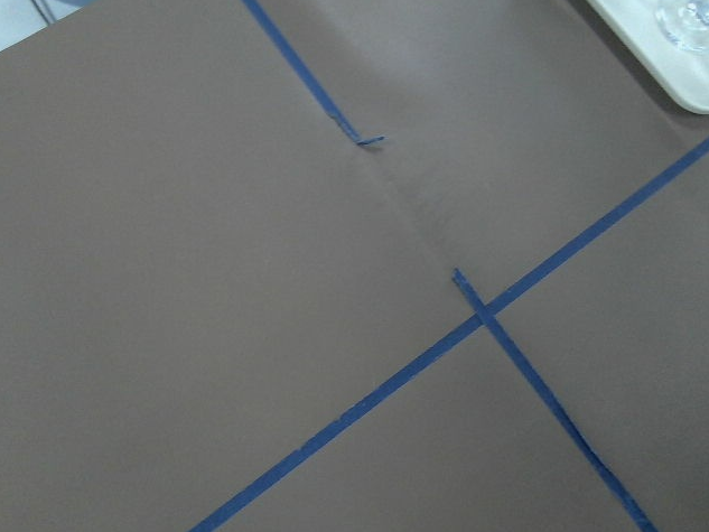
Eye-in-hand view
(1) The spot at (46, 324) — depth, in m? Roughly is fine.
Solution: 0.38 metres.
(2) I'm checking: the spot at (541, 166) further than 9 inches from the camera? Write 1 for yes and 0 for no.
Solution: 1
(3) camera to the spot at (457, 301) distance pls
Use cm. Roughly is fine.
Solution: 40 centimetres.
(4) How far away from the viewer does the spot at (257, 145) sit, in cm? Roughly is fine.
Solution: 42 centimetres.
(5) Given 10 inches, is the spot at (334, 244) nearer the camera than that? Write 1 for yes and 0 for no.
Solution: 0
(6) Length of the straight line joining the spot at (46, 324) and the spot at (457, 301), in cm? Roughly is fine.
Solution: 30 centimetres.
